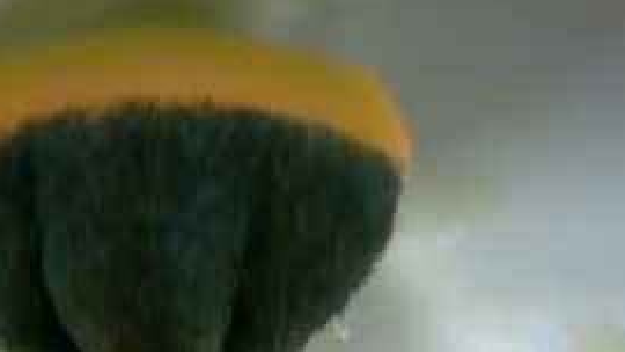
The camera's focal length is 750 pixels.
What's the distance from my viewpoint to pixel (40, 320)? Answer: Its depth is about 8.0 cm.
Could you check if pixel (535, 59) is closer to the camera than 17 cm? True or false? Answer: True
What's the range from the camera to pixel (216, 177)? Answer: It's about 8.1 cm away.
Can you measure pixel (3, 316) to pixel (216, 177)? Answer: I get 2.8 cm.
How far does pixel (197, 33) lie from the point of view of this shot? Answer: Estimated at 10.3 cm.
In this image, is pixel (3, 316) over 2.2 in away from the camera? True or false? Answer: True
